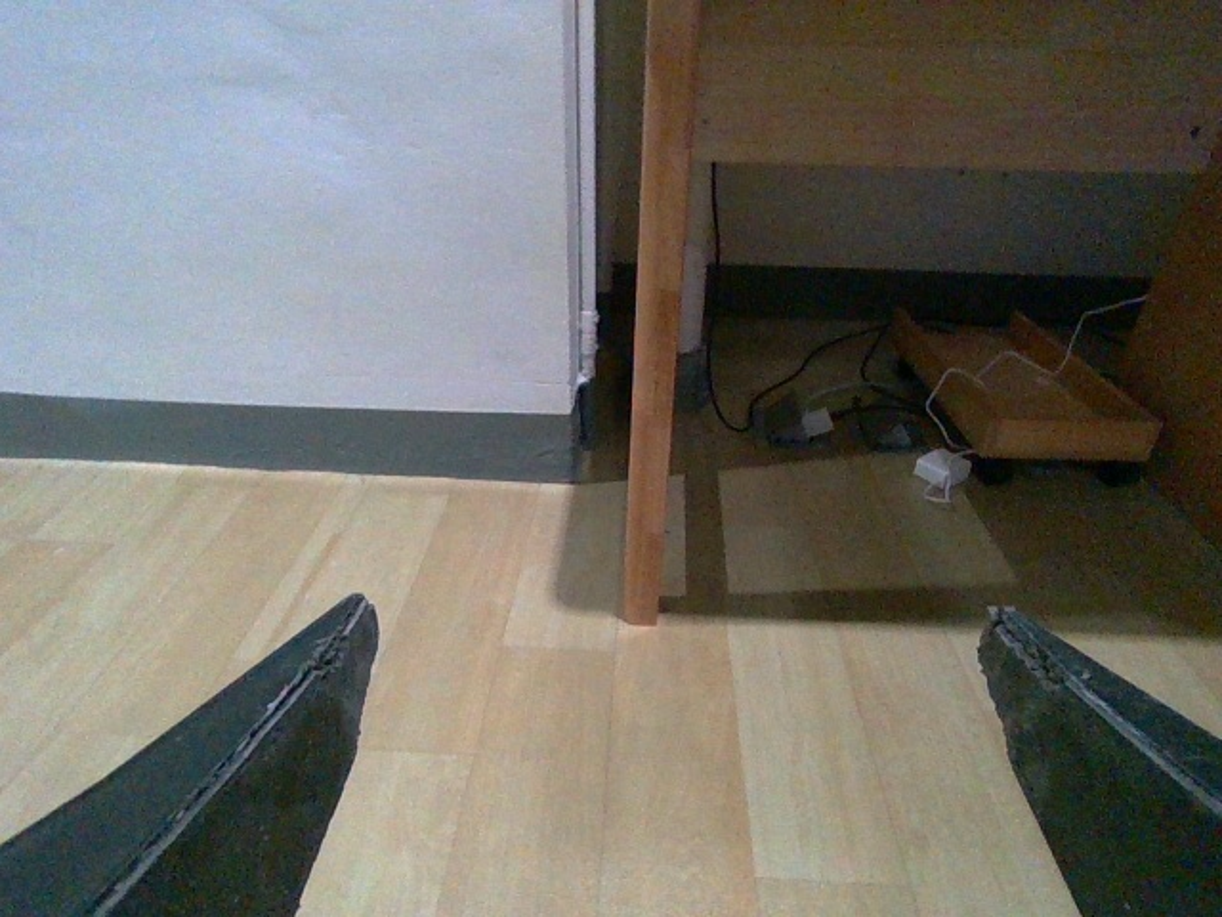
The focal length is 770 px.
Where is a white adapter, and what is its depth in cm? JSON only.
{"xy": [940, 467], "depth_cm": 110.7}
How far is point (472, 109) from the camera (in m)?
0.853
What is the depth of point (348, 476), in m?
1.098
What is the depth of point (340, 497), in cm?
104.4
